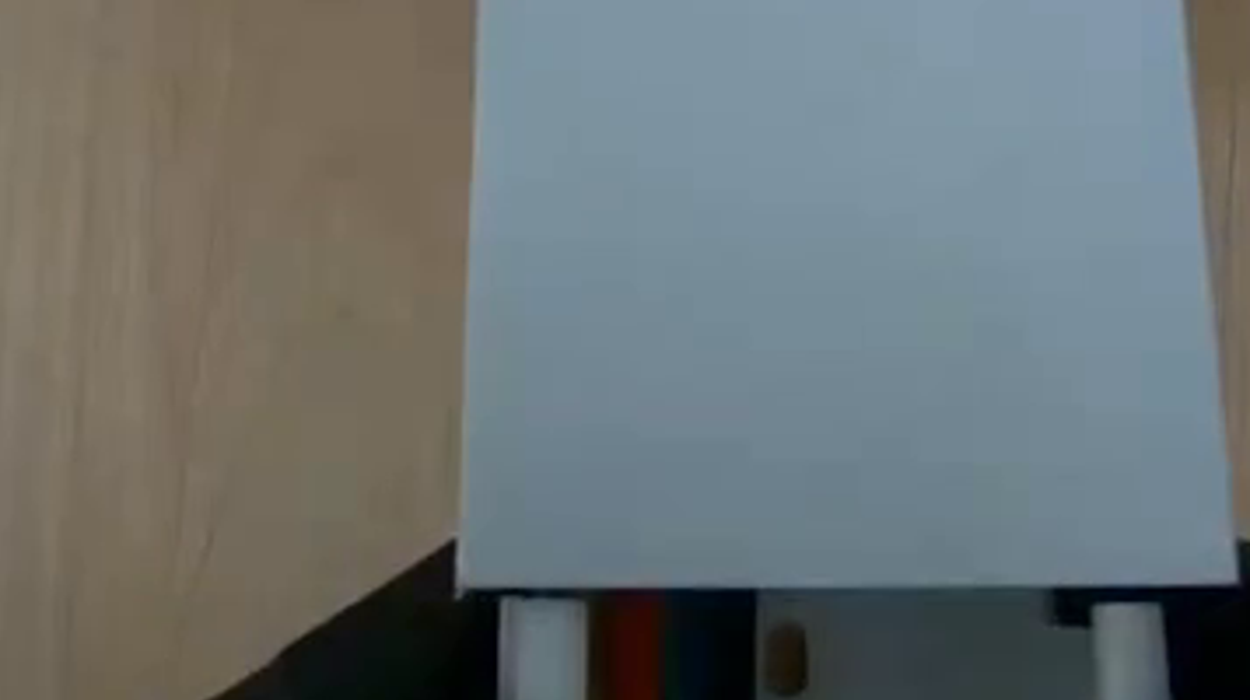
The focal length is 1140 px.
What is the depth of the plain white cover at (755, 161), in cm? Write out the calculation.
Actual span ≈ 5.0 cm
Edge pixels: (477, 161), (1195, 161)
Span in the image = 1195 - 477 = 718 px
Depth = focal length * actual span / span in the image = 1140 * 5.0 / 718 = 7.9 cm
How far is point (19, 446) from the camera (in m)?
0.122
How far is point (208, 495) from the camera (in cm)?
12.1
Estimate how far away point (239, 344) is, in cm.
12.4
